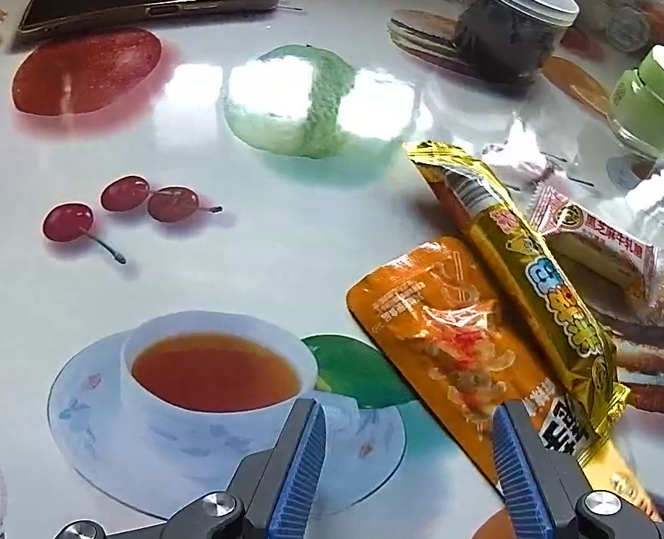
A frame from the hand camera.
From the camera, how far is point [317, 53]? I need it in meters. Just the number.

0.246

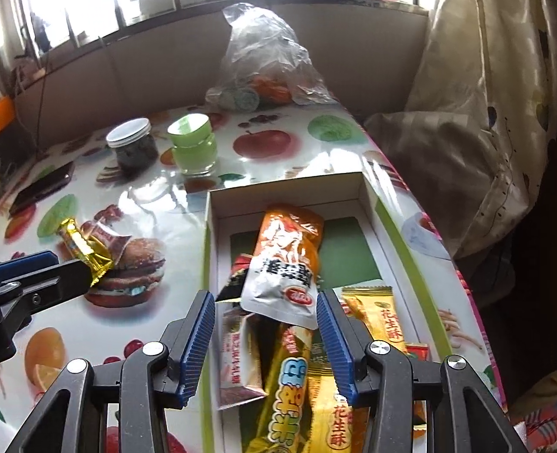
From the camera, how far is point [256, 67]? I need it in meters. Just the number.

0.392

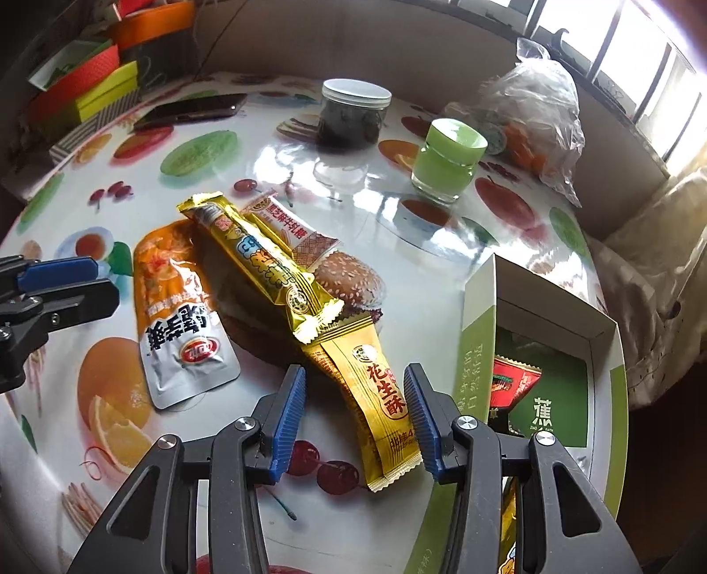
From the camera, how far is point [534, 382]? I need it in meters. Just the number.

0.123

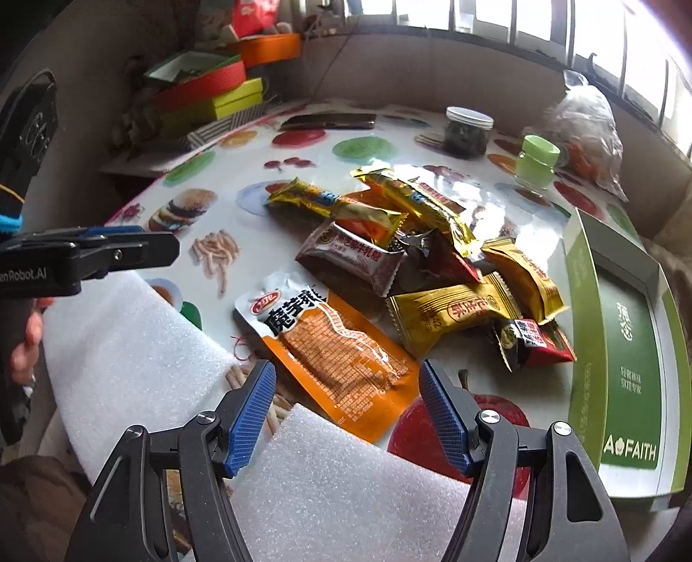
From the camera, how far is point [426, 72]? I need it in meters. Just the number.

0.435

